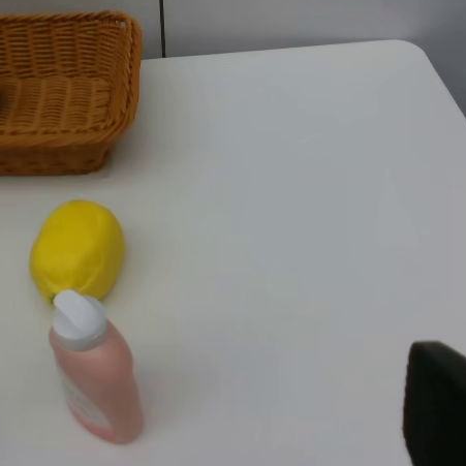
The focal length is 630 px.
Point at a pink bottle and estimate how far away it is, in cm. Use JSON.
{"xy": [93, 352], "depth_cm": 33.0}
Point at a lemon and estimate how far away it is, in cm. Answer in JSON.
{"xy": [76, 254], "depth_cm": 43.5}
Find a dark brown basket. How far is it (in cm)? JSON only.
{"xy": [65, 70], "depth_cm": 65.7}
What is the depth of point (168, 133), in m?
0.598
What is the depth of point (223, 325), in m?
0.455
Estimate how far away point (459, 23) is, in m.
0.673
